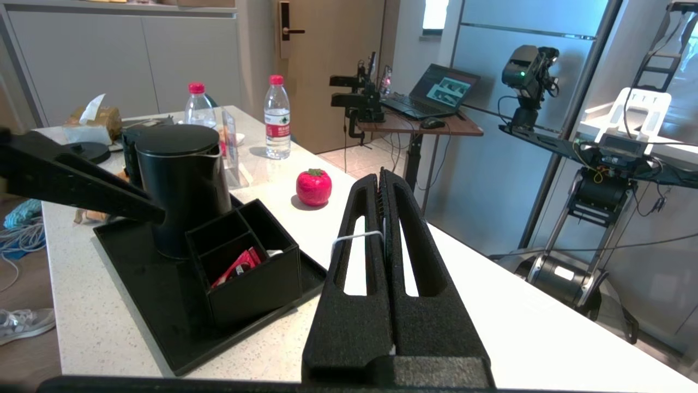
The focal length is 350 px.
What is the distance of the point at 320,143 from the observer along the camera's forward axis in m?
3.192

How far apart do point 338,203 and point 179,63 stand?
6.083 feet

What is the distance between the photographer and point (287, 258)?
17.97 inches

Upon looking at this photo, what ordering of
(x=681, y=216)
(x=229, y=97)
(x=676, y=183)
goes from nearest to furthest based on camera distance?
(x=676, y=183)
(x=681, y=216)
(x=229, y=97)

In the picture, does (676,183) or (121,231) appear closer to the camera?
(121,231)

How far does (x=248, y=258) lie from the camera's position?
493 mm

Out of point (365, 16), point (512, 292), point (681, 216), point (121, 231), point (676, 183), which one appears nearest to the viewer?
point (512, 292)

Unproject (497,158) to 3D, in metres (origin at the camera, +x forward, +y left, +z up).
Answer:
(1.678, -0.698, 0.175)

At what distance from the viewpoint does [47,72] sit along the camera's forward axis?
5.756 feet

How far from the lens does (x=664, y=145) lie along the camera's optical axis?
44.54 inches

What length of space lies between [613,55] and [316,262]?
58.95 inches

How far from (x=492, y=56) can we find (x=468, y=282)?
4.638 feet

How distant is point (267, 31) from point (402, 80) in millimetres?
1624

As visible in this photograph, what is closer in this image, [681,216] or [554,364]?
[554,364]

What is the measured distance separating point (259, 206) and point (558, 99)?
4.603 ft

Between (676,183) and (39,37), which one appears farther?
(39,37)

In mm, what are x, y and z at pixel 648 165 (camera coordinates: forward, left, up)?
(1043, -890, 87)

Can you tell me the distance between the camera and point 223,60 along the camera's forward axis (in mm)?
2259

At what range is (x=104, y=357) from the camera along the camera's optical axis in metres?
0.419

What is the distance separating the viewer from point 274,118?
0.919 m

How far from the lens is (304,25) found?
2657 mm

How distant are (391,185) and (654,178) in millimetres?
1302

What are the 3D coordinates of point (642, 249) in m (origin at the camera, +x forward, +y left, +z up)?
(1.326, -1.108, -0.206)
